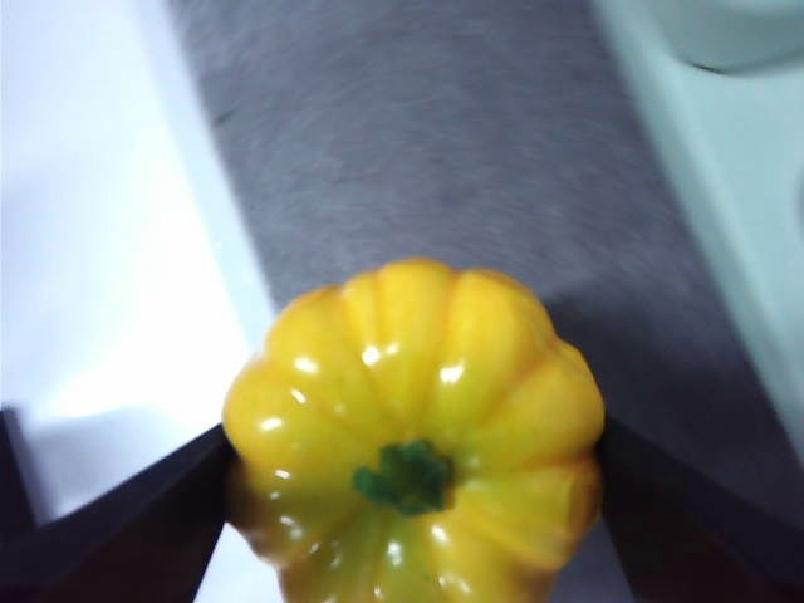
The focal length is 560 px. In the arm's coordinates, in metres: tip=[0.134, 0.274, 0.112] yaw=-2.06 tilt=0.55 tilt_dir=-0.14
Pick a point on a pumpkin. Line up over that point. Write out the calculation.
Pumpkin: at (413, 440)
Going straight down, the gripper lands at: (416, 435)
Gap right in the picture ≈ 0.003 m
Gap up in the picture ≈ 0.001 m
Picture right, in the arm's axes = (cos(yaw), sin(yaw)) = (cos(-2.06), sin(-2.06)) = (-0.470, -0.883)
Picture up, in the arm's axes = (-sin(yaw), cos(yaw)) = (0.883, -0.470)
Move = gap right × picture right + gap up × picture up = 0.003 × (-0.470, -0.883) + 0.001 × (0.883, -0.470) = (-0.001, -0.003) m
Goal = tip + move = (0.134, 0.274) + (-0.001, -0.003) = (0.133, 0.271) m
Distance to move = √((-0.001)² + (-0.003)²) = 0.003 m
Lined up before moving (within 0.02 m)? 0.003 < 0.02, so yes
